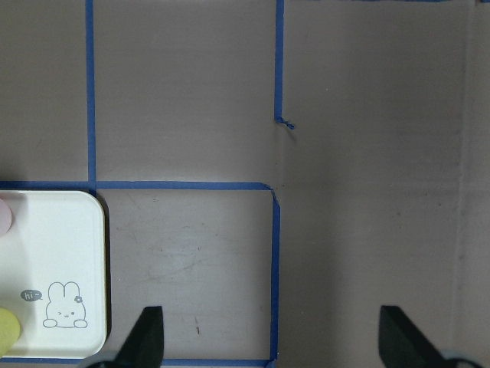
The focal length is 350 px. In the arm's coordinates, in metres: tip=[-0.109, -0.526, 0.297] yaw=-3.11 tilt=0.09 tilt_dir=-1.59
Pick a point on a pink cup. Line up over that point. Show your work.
Pink cup: pixel (5, 215)
Where the gripper would land: (257, 224)
Offset right in the picture ≈ -0.319 m
Offset up in the picture ≈ 0.021 m
Picture right, in the arm's axes = (cos(yaw), sin(yaw)) = (cos(-3.11), sin(-3.11)) = (-1.000, -0.032)
Picture up, in the arm's axes = (-sin(yaw), cos(yaw)) = (0.032, -1.000)
Move = offset right × picture right + offset up × picture up = -0.319 × (-1.000, -0.032) + 0.021 × (0.032, -1.000) = (0.320, -0.011) m
Goal = tip + move = (-0.109, -0.526) + (0.320, -0.011) = (0.211, -0.537) m
Distance to move = √(0.320² + (-0.011)²) = 0.320 m
Lined up before moving (within 0.02 m)? 0.320 ≥ 0.02, so no
